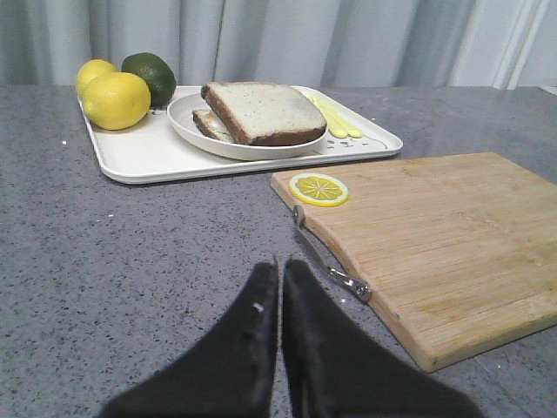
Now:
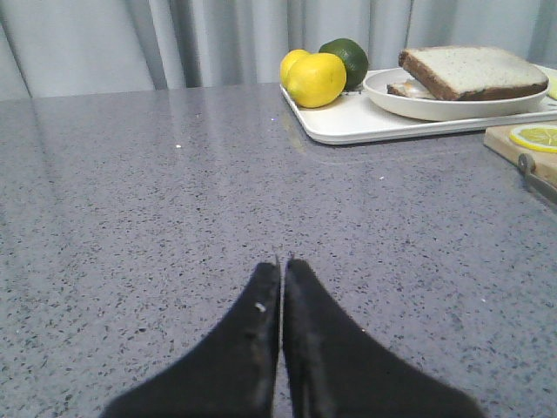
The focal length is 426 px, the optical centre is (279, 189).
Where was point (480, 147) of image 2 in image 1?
[268, 190]
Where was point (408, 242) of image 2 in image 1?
[187, 312]
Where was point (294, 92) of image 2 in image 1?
[90, 114]
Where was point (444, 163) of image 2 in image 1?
[234, 209]
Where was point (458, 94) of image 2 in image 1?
[250, 139]
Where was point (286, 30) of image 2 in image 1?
[87, 30]
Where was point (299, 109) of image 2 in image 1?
[97, 132]
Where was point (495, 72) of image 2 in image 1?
[285, 114]
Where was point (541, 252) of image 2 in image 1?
hidden
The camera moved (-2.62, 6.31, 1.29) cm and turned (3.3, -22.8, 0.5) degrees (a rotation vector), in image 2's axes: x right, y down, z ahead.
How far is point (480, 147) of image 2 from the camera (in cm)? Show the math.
In image 1: (268, 190)
Lens distortion: small
With the camera's turn undone = (268, 190) rotated by (-3.3, 22.8, -0.5) degrees = (446, 215)
Shift in y = 215 - 147 = 68 px
Pixels from centre = 215 - 189 = 26 px
Depth = (focal length * move down - pixels from centre * move ahead) / shift = (426 * 6.31 - 26 * 1.29) / 68 = (2688.06 - 33.54) / 68 = 2654.52 / 68 = 39.0 cm
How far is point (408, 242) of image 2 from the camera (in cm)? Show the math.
In image 1: (187, 312)
Lens distortion: small
With the camera's turn undone = (187, 312) rotated by (-3.3, 22.8, -0.5) degrees = (360, 339)
Shift in y = 339 - 242 = 97 px
Pixels from centre = 339 - 189 = 150 px
Depth = (focal length * move down - pixels from centre * move ahead) / shift = (426 * 6.31 - 150 * 1.29) / 97 = (2688.06 - 193.5) / 97 = 2494.56 / 97 = 25.7 cm
